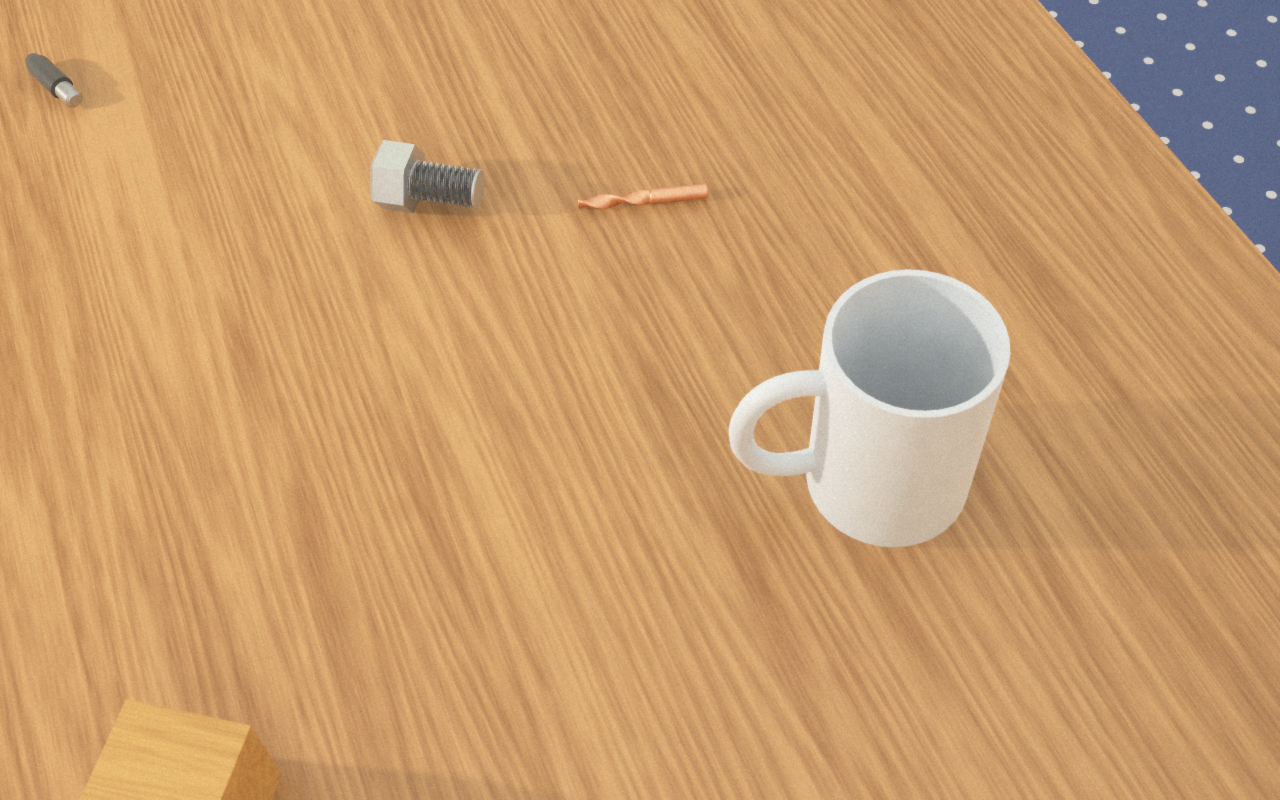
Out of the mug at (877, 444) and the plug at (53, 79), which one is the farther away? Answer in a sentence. The plug is the farther one.
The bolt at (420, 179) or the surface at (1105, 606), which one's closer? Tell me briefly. Going with the surface at (1105, 606).
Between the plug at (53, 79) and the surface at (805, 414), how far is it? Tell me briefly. Best guess: 44.6 cm.
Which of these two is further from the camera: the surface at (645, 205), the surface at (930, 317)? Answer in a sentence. The surface at (645, 205) is further away.
